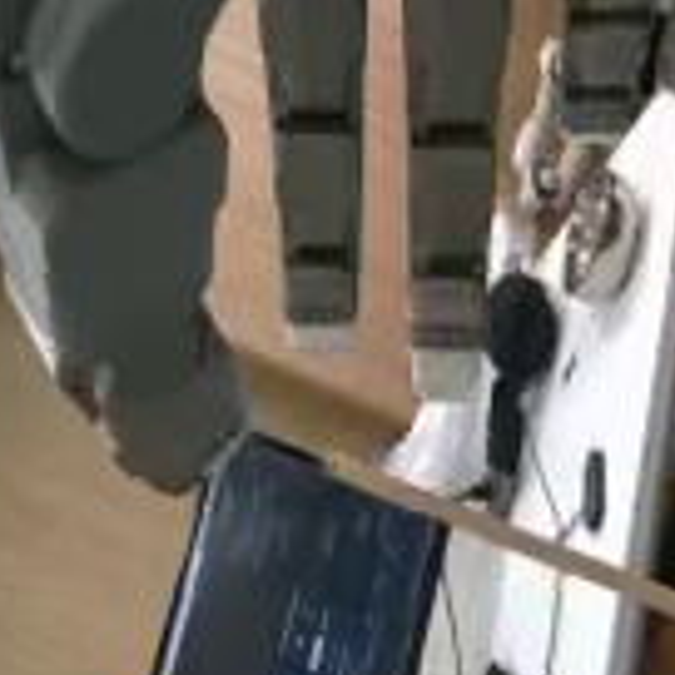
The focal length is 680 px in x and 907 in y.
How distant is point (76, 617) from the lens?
2.548 m

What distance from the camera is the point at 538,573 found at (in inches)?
28.75

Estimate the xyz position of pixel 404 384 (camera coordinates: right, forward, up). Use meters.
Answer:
(0.251, 2.509, -0.132)

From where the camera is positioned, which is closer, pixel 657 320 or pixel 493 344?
pixel 657 320

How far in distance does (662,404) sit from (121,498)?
93.31 inches

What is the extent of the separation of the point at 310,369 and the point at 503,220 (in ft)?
4.828

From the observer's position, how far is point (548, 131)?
2680 mm

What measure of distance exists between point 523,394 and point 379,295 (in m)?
1.699

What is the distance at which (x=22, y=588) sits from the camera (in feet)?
8.431

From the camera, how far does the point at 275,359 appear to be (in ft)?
8.277

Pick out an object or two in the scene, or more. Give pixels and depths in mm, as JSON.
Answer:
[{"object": "black monitor", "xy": [270, 642], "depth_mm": 889}, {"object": "white desk", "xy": [642, 245], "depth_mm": 674}]

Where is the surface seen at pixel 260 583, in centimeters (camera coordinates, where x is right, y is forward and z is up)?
(-9.9, 90.3, -24.2)

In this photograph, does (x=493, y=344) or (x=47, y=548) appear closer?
(x=493, y=344)

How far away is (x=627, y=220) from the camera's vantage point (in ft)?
2.232

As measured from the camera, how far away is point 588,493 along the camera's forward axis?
626 mm

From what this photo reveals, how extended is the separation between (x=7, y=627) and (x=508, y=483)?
7.309ft

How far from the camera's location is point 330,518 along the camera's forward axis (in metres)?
0.902

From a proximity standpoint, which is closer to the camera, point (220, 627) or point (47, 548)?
point (220, 627)
